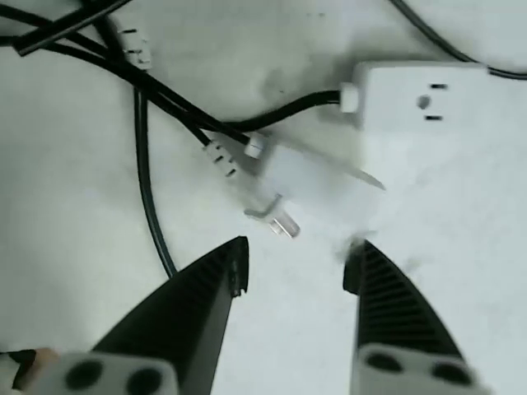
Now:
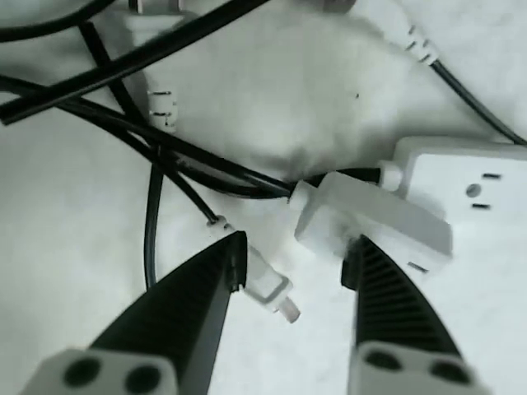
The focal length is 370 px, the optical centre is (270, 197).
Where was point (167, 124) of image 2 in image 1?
[141, 61]
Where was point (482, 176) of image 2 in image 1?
[430, 87]
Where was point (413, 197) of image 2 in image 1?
[370, 115]
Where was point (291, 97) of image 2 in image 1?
[253, 29]
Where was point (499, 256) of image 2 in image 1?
[461, 174]
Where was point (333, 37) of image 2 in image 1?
out of view
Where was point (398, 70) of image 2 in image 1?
out of view
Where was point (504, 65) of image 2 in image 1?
out of view
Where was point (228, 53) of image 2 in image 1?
out of view
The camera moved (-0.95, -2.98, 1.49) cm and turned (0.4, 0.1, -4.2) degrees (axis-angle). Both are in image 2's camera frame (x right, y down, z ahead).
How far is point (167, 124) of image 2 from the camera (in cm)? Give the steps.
Same point in image 1: (141, 61)
Lens distortion: small
Without the rotation = (141, 61) rotated by (-0.4, -0.1, 4.2) degrees = (151, 55)
Parallax in y = 55 - 124 = -69 px
Pixels from centre = 55 - 197 = -142 px
Depth = (focal length × move down - pixels from centre × move ahead) / parallax = (370 × (-2.98) - (-142) × 1.49) / (-69) = (-1102.6 - (-211.58)) / (-69) = -891.02 / (-69) = 12.9 cm
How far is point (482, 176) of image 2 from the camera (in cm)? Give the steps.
Same point in image 1: (430, 87)
Lens distortion: small
Without the rotation = (430, 87) rotated by (-0.4, -0.1, 4.2) degrees = (436, 102)
Parallax in y = 102 - 176 = -74 px
Pixels from centre = 102 - 197 = -95 px
Depth = (focal length × move down - pixels from centre × move ahead) / parallax = (370 × (-2.98) - (-95) × 1.49) / (-74) = (-1102.6 - (-141.55)) / (-74) = -961.05 / (-74) = 13.0 cm
